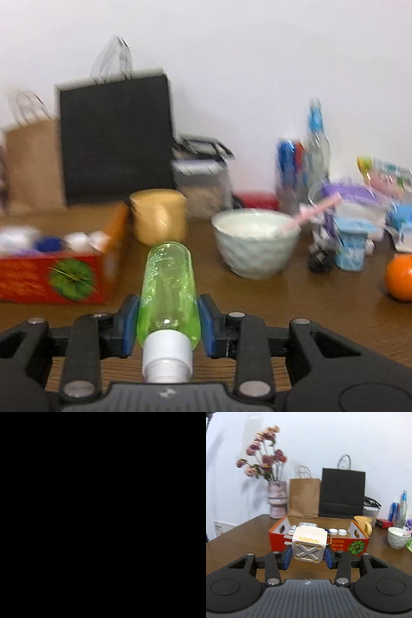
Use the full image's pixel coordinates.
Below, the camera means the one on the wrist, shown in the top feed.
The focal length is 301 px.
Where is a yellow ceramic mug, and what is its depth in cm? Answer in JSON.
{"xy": [159, 214], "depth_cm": 48.3}
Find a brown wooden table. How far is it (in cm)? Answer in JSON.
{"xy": [348, 326], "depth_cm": 27.0}
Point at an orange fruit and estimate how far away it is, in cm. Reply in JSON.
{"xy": [406, 278], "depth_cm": 27.3}
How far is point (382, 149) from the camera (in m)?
0.635
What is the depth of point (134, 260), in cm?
47.7
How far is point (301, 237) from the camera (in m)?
0.519
